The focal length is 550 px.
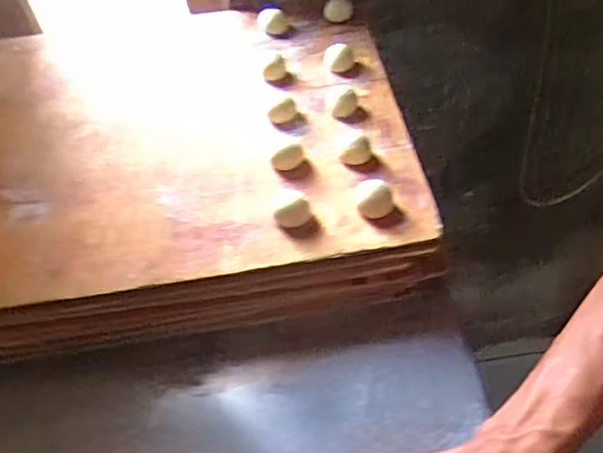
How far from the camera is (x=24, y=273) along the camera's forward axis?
45.6 cm

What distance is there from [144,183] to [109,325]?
13.7cm

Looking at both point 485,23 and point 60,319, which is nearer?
point 60,319

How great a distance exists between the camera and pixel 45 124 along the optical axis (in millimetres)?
596

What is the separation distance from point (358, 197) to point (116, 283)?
0.212m

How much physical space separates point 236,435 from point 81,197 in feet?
0.856

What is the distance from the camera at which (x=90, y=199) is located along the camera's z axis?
51.3 cm

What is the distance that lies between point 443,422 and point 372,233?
15.4 centimetres

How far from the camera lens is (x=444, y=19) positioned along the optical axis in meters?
0.805

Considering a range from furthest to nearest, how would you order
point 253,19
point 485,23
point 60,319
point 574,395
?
point 485,23
point 253,19
point 60,319
point 574,395

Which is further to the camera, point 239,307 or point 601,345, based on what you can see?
point 239,307

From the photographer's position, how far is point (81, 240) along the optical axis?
0.474m

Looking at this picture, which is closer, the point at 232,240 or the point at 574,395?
the point at 574,395

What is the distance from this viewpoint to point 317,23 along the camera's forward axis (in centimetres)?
68.5

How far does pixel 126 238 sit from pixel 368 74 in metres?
0.319

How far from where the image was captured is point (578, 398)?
0.338 meters

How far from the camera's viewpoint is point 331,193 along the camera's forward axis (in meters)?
0.487

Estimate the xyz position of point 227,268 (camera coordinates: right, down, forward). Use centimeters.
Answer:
(-6.0, 3.4, 44.7)

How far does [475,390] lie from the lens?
0.417 m

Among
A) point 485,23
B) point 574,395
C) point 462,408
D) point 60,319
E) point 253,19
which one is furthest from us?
point 485,23

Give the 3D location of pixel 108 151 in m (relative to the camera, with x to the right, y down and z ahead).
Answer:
(-0.196, -0.076, 0.564)

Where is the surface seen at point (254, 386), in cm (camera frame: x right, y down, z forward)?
(-3.8, 12.7, 43.7)

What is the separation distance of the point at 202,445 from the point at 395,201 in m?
0.248
